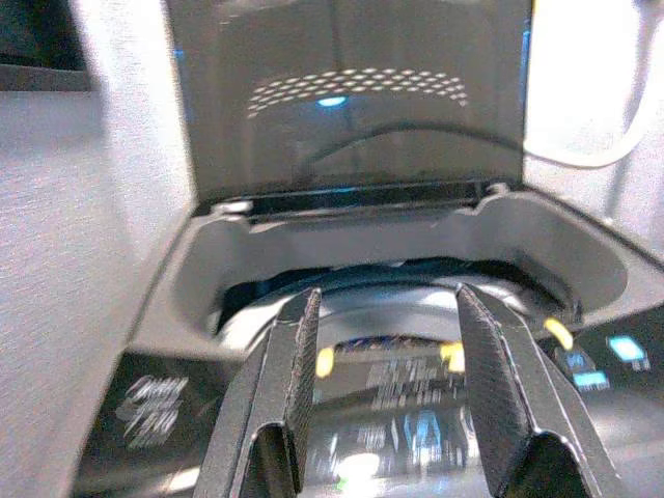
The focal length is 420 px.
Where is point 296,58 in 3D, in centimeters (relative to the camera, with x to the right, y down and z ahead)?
(-4.8, -23.1, 50.5)

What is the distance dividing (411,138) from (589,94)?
1.331 ft

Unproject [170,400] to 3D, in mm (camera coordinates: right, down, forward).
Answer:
(-101, 91, 256)

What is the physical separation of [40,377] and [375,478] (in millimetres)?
383

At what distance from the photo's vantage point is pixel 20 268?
1.337ft

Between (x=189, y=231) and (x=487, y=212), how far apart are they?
1.218 ft

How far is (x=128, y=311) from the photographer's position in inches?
13.48

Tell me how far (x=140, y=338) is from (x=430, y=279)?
39.2cm

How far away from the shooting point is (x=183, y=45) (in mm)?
496

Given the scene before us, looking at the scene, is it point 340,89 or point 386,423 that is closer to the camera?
point 386,423

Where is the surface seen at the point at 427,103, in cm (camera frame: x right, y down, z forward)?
(11.8, -19.0, 54.1)

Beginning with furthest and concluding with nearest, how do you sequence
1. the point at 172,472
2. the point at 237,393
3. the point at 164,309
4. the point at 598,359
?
the point at 164,309
the point at 598,359
the point at 172,472
the point at 237,393

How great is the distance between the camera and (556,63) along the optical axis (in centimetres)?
70.6

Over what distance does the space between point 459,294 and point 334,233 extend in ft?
1.464

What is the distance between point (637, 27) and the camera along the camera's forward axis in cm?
69.7

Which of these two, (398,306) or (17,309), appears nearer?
(17,309)

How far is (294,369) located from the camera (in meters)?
0.078

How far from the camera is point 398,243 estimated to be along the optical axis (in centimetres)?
56.8

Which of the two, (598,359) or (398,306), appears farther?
(398,306)

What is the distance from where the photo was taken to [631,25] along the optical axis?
69.5cm

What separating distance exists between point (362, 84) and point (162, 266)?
1.052ft

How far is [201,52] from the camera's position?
496mm

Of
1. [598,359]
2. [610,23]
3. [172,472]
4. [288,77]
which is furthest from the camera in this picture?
[610,23]
